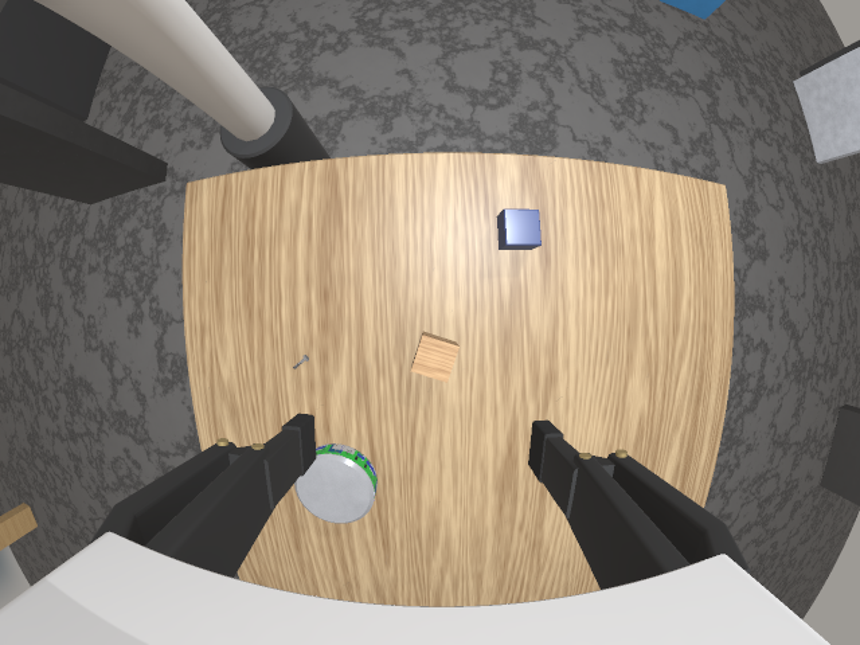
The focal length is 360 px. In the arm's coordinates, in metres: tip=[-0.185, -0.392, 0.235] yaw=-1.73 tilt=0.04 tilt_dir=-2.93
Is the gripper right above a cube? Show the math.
Cube: pixel (434, 356)
Going straight down, the gripper lands at: (423, 372)
Gap right in the picture ~ 0.010 m
Gap up in the picture ~ 0.015 m
Picture right, in the arm's axes = (cos(yaw), sin(yaw)) = (cos(-1.73), sin(-1.73)) = (-0.159, -0.987)
Picture up, in the arm's axes = (-sin(yaw), cos(yaw)) = (0.987, -0.159)
Move = gap right * picture right + gap up * picture up = 0.010 * (-0.159, -0.987) + 0.015 * (0.987, -0.159) = (0.013, -0.012) m
Goal = tip + move = (-0.185, -0.392) + (0.013, -0.012) = (-0.172, -0.404) m
Length of the move = sqrt(0.013**2 + (-0.012)**2) = 0.018 m
Lined up (within 0.02 m)? 0.018 < 0.02, so yes
